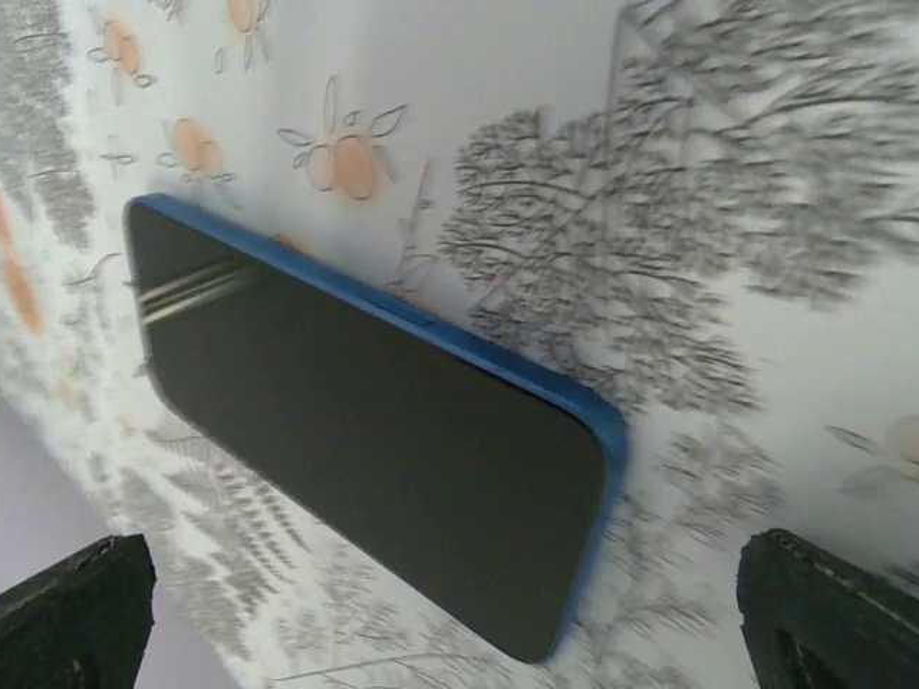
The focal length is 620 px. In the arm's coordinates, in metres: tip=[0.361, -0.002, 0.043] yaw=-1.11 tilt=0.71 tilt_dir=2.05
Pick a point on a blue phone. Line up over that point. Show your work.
Blue phone: at (440, 445)
Going straight down, the gripper lands at: (539, 482)
Offset right in the picture ≈ -0.023 m
Offset up in the picture ≈ -0.002 m
Picture right, in the arm's axes = (cos(yaw), sin(yaw)) = (cos(-1.11), sin(-1.11)) = (0.445, -0.896)
Picture up, in the arm's axes = (-sin(yaw), cos(yaw)) = (0.896, 0.445)
Move = offset right · picture right + offset up · picture up = -0.023 · (0.445, -0.896) + (-0.002) · (0.896, 0.445) = (-0.012, 0.020) m
Goal = tip + move = (0.361, -0.002) + (-0.012, 0.020) = (0.349, 0.018) m
Distance to move = √((-0.012)² + 0.020²) = 0.023 m
Lined up already (within 0.02 m)? 0.023 ≥ 0.02, so no
